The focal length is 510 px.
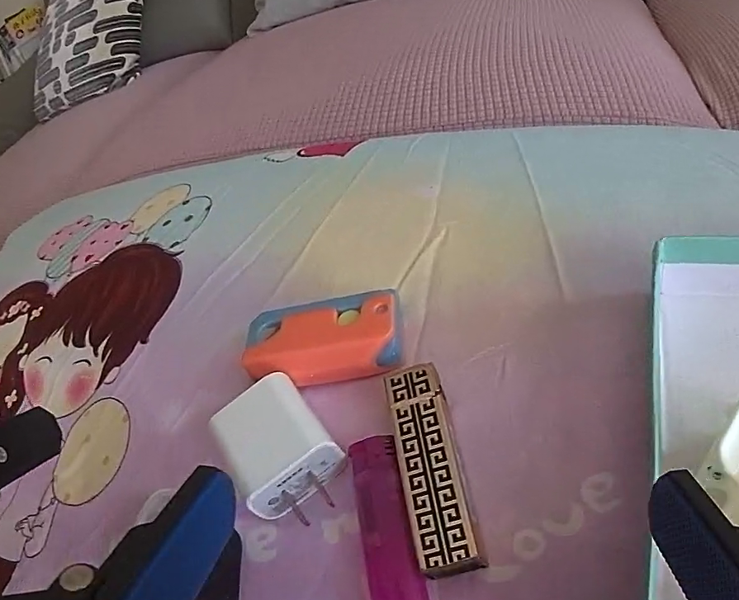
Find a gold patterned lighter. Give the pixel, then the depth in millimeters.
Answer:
(433, 474), 163 millimeters

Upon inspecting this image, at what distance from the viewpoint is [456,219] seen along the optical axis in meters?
0.26

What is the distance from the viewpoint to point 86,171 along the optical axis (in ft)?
2.00

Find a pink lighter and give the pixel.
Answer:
(390, 553)

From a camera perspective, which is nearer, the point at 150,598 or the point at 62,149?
the point at 150,598

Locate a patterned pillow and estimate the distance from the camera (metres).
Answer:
[91, 16], 0.849 metres

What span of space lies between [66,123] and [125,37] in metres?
0.22

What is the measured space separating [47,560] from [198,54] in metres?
1.03

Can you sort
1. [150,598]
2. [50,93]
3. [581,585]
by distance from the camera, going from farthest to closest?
1. [50,93]
2. [581,585]
3. [150,598]

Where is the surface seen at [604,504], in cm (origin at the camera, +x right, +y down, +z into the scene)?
(7.7, 6.8, 14.6)

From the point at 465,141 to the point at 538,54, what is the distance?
175 millimetres

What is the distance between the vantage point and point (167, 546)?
78mm

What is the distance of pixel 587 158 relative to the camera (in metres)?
0.27

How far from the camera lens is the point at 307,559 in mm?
169

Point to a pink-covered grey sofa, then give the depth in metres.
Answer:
(511, 88), 0.378 metres

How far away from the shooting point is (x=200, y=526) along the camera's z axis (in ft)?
0.30

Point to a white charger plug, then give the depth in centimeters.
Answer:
(278, 455), 17.8 centimeters

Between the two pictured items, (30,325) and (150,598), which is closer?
(150,598)

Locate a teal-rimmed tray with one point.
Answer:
(658, 367)

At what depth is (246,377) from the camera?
0.770 ft

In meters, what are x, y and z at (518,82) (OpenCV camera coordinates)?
(0.119, -0.182, 0.382)

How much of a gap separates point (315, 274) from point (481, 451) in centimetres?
13.4

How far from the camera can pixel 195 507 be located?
91 mm
